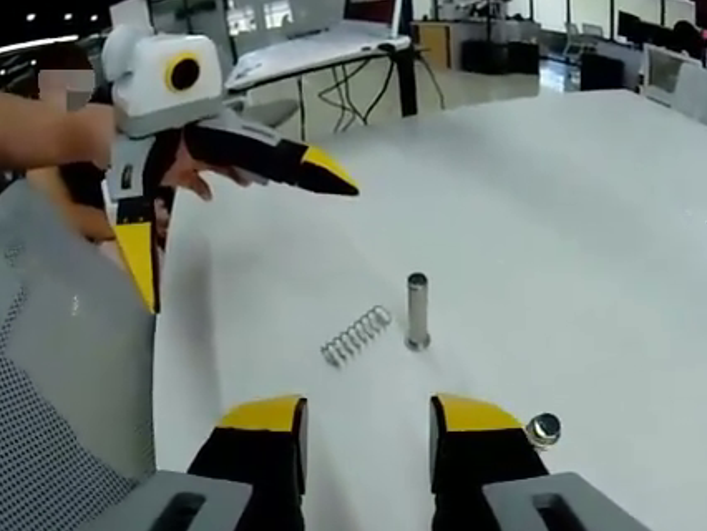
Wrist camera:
- camera-to-surface at x=236, y=258 distance: 33 centimeters
- camera-to-surface at x=282, y=246 distance: 33 centimeters
- camera-to-surface at x=472, y=336 distance: 23 centimeters
- camera-to-surface at x=608, y=43 distance: 292 centimeters
- camera-to-surface at x=453, y=194 distance: 37 centimeters
- camera-to-surface at x=77, y=327 distance: 20 centimeters
- the surface at x=261, y=267 depth from viewpoint: 31 centimeters
